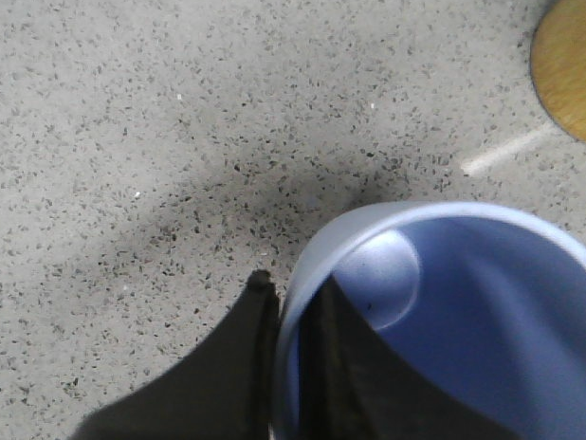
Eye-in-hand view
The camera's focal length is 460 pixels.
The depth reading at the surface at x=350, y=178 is 21.1 cm.
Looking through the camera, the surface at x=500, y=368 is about 14.3 cm away.
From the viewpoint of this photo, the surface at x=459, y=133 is 21.2 cm away.
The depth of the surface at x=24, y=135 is 21.3 cm.
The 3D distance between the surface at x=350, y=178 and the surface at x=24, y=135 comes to 14.9 cm.
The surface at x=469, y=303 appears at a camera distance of 16.2 cm.
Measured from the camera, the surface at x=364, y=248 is 20.0 cm away.
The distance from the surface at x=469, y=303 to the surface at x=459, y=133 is 8.6 cm.
